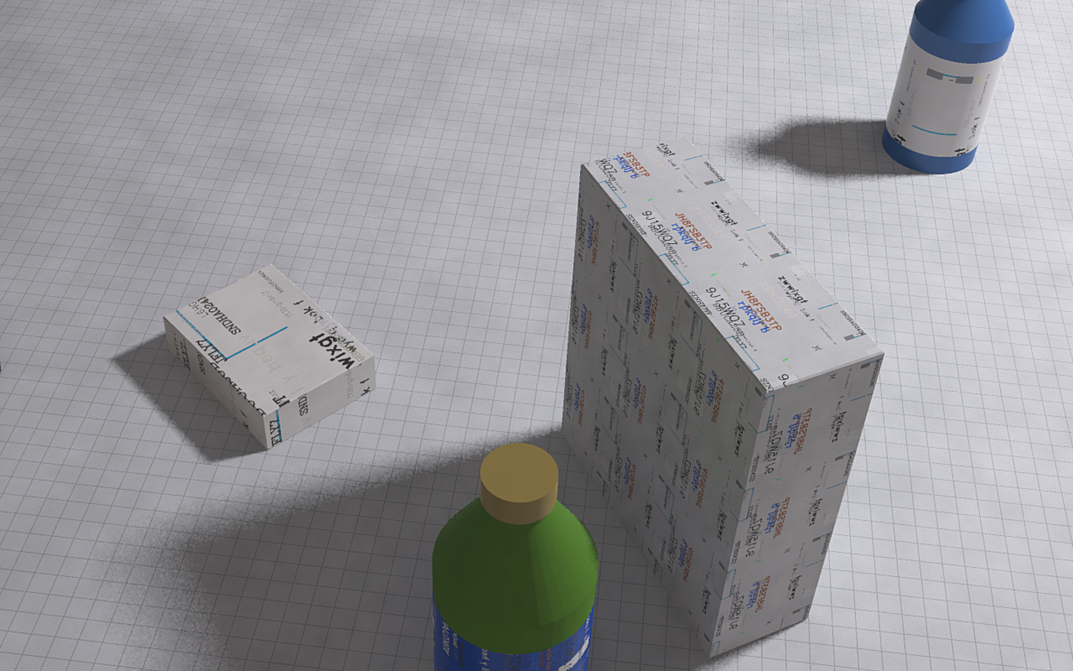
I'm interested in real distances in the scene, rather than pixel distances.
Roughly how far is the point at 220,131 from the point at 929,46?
48.9 centimetres

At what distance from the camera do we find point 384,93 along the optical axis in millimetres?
1029

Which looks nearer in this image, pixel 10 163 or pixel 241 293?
pixel 241 293

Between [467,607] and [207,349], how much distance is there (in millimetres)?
303

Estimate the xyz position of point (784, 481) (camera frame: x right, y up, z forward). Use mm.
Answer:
(108, -63, 607)

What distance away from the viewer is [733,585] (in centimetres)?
64.8

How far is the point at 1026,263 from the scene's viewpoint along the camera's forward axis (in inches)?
35.99

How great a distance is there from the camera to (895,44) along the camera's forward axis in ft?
3.63

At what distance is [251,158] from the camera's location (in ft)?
3.17

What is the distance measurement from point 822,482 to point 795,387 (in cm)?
7.8

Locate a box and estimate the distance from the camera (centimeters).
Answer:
[270,355], 78.7 centimeters

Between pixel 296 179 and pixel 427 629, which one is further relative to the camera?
pixel 296 179

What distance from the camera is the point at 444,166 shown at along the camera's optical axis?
0.97m

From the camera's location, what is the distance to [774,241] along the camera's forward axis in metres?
0.62

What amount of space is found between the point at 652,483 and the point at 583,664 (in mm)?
120

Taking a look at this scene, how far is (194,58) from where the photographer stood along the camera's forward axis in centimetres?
105.4

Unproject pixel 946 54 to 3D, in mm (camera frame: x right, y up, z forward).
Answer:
(270, 185, 919)

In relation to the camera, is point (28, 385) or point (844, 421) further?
point (28, 385)
